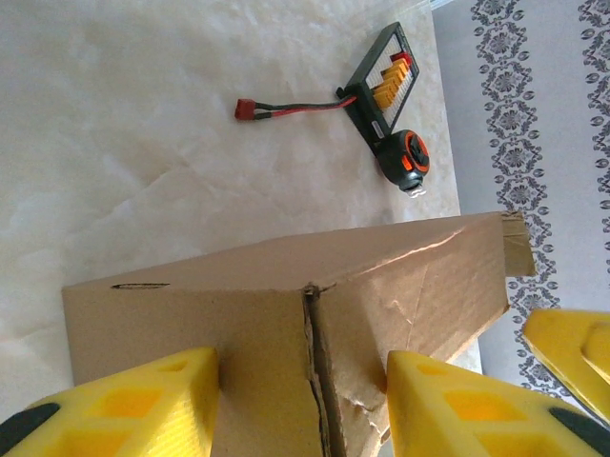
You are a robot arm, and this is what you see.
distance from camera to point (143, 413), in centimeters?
It's 7.2 cm away.
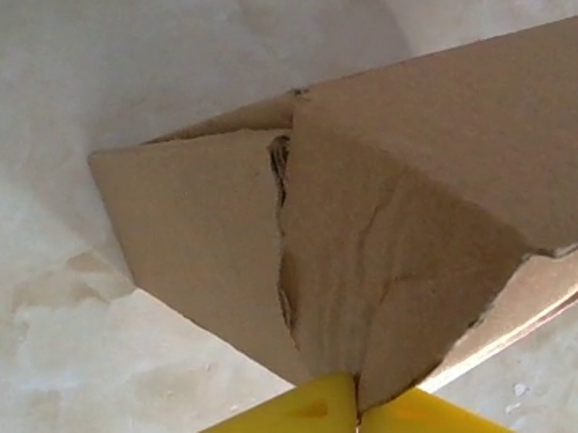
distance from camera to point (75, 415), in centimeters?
It's 23.3 cm away.
